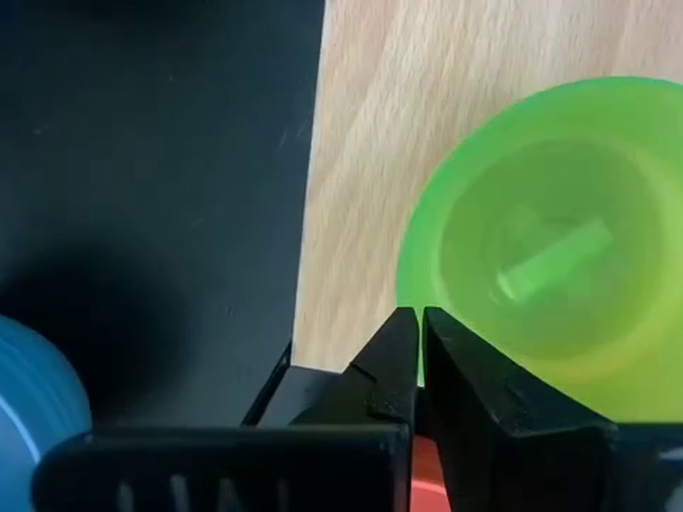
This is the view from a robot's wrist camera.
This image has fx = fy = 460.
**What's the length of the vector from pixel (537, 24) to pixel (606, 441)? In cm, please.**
About 17.1 cm

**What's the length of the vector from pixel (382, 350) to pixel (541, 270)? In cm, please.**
About 12.3 cm

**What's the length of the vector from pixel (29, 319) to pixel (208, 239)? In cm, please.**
About 12.4 cm

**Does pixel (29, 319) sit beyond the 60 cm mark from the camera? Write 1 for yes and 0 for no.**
0

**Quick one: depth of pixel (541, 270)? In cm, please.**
About 18.0 cm

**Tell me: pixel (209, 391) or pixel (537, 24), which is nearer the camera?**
Pixel (537, 24)

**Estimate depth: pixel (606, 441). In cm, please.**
About 3.4 cm

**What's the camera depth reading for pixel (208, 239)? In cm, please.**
About 25.2 cm

